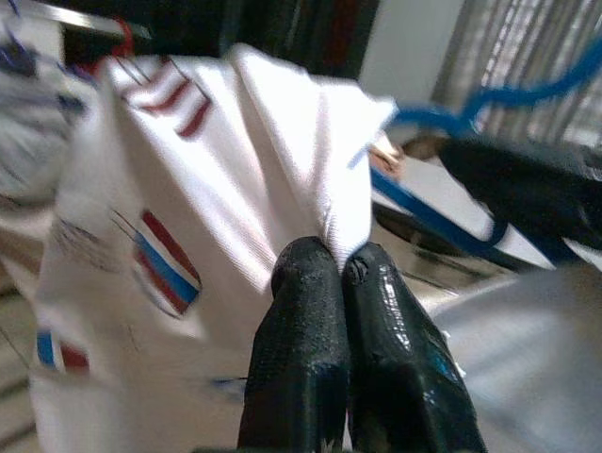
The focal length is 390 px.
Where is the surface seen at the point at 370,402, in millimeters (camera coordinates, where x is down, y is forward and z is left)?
(29, 62, -11)

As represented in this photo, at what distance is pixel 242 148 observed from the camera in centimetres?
12.3

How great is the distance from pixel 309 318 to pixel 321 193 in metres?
0.04

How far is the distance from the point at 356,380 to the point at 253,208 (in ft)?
0.24

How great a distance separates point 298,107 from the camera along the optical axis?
4.87 inches

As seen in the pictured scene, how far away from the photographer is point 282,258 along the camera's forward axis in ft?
0.27

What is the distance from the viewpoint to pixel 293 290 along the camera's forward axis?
2.74 inches

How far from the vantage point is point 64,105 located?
70.7cm

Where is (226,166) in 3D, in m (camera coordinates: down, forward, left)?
(-0.019, 0.125, 0.024)

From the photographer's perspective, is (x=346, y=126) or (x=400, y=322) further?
(x=346, y=126)

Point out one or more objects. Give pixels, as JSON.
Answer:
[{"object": "white shirt", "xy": [216, 190]}]

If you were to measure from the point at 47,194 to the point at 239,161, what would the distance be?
0.73 m

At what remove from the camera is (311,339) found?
0.198 feet

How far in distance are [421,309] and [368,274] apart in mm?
12

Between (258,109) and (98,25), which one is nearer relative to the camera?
(258,109)

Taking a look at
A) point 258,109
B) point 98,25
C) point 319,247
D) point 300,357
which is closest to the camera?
point 300,357

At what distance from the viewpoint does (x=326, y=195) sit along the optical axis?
0.09 m

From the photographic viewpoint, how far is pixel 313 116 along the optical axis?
0.12m
